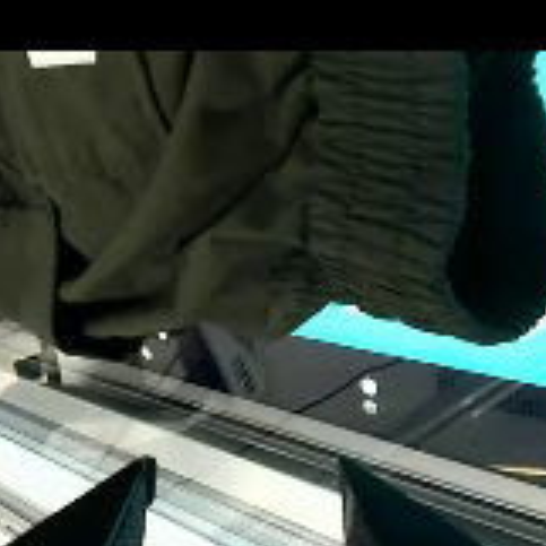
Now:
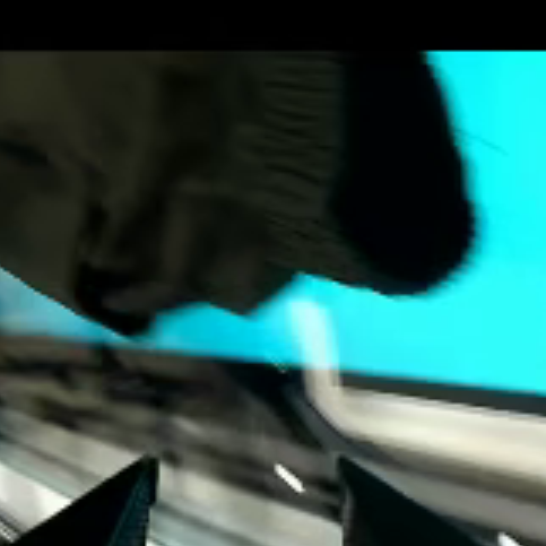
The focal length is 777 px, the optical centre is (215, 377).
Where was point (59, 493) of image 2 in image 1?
out of view
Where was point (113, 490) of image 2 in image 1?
on the gripper
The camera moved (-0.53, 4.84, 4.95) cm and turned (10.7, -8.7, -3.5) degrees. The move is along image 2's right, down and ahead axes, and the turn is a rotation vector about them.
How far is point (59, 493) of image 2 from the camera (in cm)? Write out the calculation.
Match in image 1: out of view, so can't triangulate
Depth by eye ≈ 61.4 cm
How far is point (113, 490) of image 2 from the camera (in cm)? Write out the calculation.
Match in image 1: it moves with the camera, so can't triangulate
Depth by eye ≈ 14.6 cm
